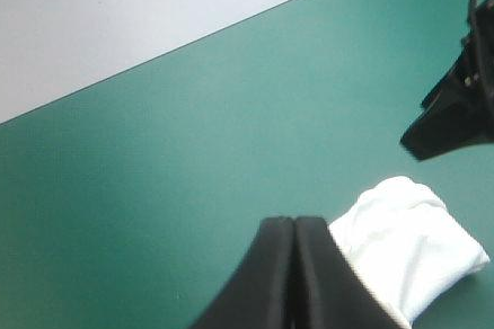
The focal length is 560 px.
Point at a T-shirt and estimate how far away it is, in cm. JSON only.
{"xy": [409, 246], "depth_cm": 50.9}
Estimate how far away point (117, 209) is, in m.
0.585
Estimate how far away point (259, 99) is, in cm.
65.2
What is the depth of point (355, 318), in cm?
7.8
